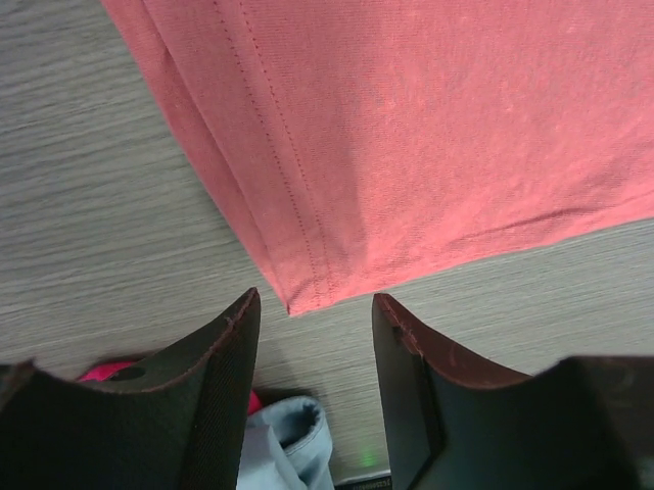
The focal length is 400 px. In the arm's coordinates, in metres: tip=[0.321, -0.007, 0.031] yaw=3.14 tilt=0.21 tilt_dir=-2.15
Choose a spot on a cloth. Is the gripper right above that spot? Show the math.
Cloth: at (282, 456)
Going straight down, the gripper lands at: (314, 266)
Offset right in the picture ≈ -0.021 m
Offset up in the picture ≈ -0.105 m
Picture right, in the arm's axes = (cos(yaw), sin(yaw)) = (cos(3.14), sin(3.14)) = (-1.000, 0.002)
Picture up, in the arm's axes = (-sin(yaw), cos(yaw)) = (-0.002, -1.000)
Move = offset right × picture right + offset up × picture up = -0.021 × (-1.000, 0.002) + (-0.105) × (-0.002, -1.000) = (0.021, 0.105) m
Target = tip + move = (0.321, -0.007) + (0.021, 0.105) = (0.342, 0.098) m
Length of the move = √(0.021² + 0.105²) = 0.107 m
Lined up (within 0.02 m)? 0.107 ≥ 0.02, so no
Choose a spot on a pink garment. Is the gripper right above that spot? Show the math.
Pink garment: at (380, 143)
Going straight down, the gripper lands at: (314, 266)
Offset right in the picture ≈ 0.023 m
Offset up in the picture ≈ 0.051 m
Picture right, in the arm's axes = (cos(yaw), sin(yaw)) = (cos(3.14), sin(3.14)) = (-1.000, 0.002)
Picture up, in the arm's axes = (-sin(yaw), cos(yaw)) = (-0.002, -1.000)
Move = offset right × picture right + offset up × picture up = 0.023 × (-1.000, 0.002) + 0.051 × (-0.002, -1.000) = (-0.023, -0.051) m
Target = tip + move = (0.321, -0.007) + (-0.023, -0.051) = (0.298, -0.058) m
Length of the move = √((-0.023)² + (-0.051)²) = 0.056 m
Lined up (within 0.02 m)? 0.056 ≥ 0.02, so no
